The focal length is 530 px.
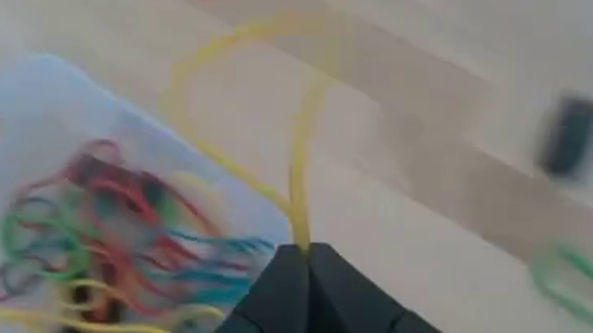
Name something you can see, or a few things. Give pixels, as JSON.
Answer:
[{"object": "yellow rubber band", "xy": [248, 99]}]

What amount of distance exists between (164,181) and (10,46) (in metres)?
0.17

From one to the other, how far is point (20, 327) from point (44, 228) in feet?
0.20

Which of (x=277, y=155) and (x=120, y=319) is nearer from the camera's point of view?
(x=120, y=319)

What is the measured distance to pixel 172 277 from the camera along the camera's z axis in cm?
28.2

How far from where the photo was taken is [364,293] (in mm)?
85

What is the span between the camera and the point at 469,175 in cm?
31.6

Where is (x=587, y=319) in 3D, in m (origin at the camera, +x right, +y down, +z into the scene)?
(0.149, 0.079, 0.279)

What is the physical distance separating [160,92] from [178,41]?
43 mm

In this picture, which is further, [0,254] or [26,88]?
[26,88]

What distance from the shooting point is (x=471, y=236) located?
300mm

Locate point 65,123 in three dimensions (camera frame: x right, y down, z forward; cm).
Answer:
(-15.6, -2.9, 34.1)

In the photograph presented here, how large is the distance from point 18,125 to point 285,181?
0.19m

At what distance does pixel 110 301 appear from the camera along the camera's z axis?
0.892 ft

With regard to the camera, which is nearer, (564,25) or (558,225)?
(558,225)

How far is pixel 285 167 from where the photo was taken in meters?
0.32

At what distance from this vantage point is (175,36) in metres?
0.37

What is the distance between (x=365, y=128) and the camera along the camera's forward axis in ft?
1.09
